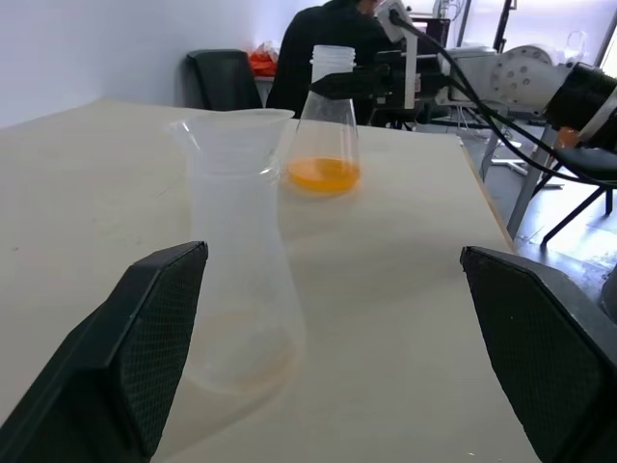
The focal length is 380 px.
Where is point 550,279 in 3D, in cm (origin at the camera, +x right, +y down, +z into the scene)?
(4.6, 0.9, 7.2)

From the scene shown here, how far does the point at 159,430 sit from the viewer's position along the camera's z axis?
0.07 m

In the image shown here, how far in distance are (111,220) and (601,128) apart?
0.47 m

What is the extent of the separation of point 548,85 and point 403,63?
127 mm

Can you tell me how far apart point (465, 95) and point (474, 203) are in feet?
0.52

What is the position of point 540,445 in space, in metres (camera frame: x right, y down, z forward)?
(0.042, 0.038, 0.068)

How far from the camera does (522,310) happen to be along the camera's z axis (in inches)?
2.92

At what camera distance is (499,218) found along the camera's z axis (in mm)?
435

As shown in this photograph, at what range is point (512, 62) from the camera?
337mm

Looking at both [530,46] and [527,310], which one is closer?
[527,310]

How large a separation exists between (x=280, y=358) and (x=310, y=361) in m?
0.02

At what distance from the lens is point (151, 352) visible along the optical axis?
66mm

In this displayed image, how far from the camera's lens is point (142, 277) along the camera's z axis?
0.235 feet

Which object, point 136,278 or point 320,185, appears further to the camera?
point 320,185

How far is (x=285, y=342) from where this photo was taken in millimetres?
246

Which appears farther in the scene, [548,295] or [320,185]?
[320,185]

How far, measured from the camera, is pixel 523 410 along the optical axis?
0.238 ft

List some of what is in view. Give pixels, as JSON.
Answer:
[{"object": "broader flask", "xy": [323, 135]}, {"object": "funnel", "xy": [233, 130]}, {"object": "seated person", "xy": [333, 40]}]
